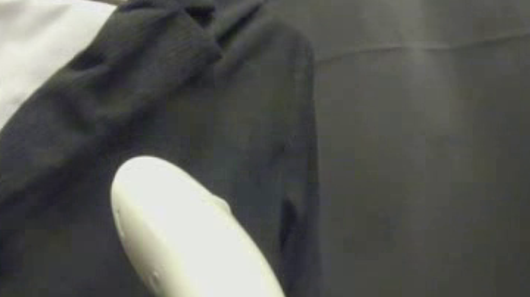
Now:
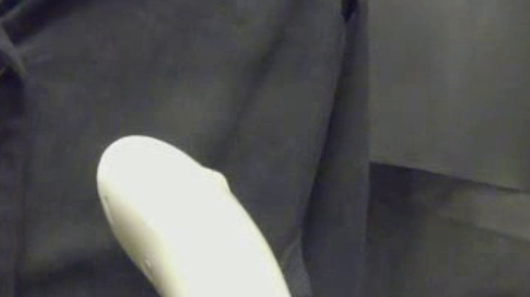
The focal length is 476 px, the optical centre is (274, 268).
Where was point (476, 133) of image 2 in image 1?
out of view
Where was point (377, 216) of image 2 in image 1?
out of view
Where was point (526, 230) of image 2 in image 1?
out of view
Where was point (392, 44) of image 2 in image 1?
[355, 203]
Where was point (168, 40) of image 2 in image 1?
out of view
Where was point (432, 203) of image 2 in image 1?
out of view
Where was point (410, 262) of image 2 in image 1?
out of view
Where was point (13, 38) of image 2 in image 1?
out of view
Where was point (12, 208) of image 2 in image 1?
out of view
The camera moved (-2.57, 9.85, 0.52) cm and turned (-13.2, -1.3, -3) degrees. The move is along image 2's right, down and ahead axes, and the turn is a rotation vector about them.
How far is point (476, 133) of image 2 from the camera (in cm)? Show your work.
Same point in image 1: out of view, so can't triangulate
Depth ≈ 40.6 cm
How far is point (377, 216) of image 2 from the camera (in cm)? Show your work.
Same point in image 1: out of view, so can't triangulate
Depth ≈ 50.7 cm
